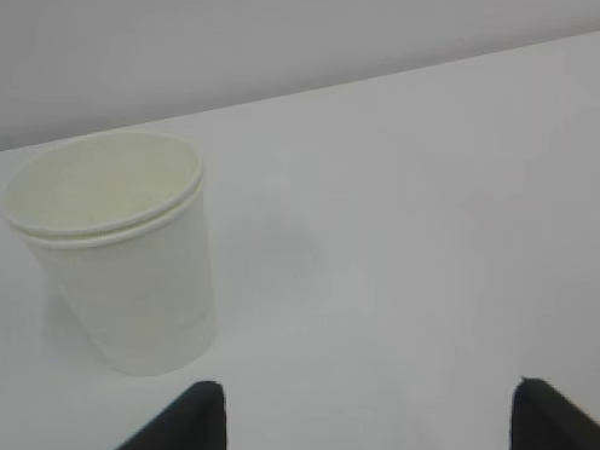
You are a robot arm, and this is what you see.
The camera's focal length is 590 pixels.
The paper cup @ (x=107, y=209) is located 19.1cm from the end effector's fingertips.
